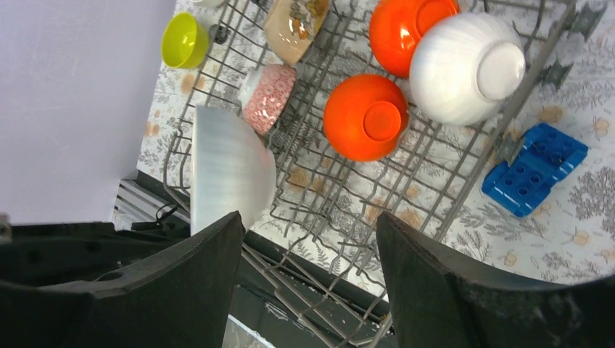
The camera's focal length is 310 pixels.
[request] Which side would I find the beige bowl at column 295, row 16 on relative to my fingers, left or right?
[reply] left
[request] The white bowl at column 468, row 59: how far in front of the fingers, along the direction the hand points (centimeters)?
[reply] 18.9 cm
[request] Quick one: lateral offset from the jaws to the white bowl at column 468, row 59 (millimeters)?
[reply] 148 mm to the right
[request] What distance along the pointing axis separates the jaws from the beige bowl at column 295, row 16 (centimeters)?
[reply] 35.1 cm
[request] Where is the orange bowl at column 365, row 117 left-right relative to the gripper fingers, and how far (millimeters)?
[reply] 63 mm to the right
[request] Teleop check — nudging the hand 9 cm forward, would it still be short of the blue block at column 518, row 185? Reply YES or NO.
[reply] YES
